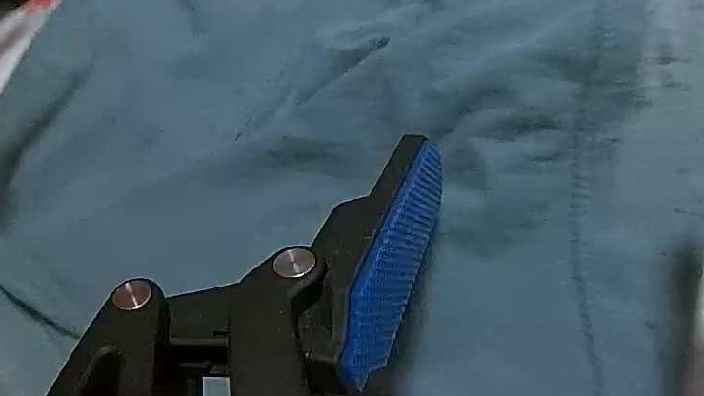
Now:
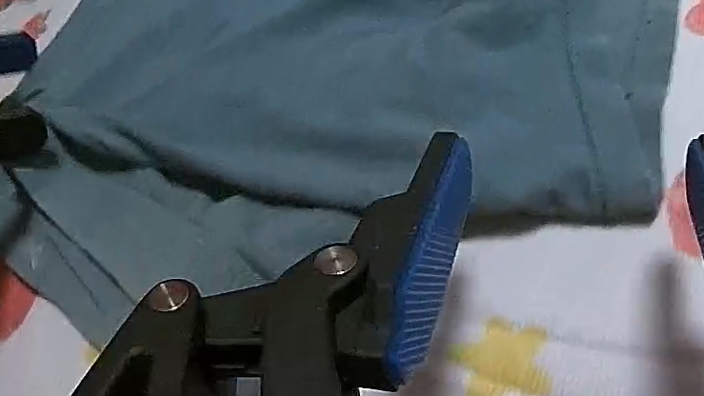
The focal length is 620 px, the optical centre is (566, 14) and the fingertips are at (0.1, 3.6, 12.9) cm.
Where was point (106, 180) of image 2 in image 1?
[38, 328]
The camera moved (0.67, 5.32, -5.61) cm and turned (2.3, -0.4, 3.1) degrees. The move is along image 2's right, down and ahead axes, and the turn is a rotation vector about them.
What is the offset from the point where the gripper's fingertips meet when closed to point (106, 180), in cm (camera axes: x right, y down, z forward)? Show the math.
Match in image 1: (38, 328)
Lens distortion: too large to triangulate
Depth ≈ 16.7 cm
Right of the camera ≈ -16.2 cm
Down from the camera ≈ 5.8 cm
Offset = (right, down, depth) - fingertips = (-16.2, 5.8, 16.7) - (0.1, 3.6, 12.9) = (-16.3, 2.2, 3.8) cm
Is that point where the fingertips would close? no
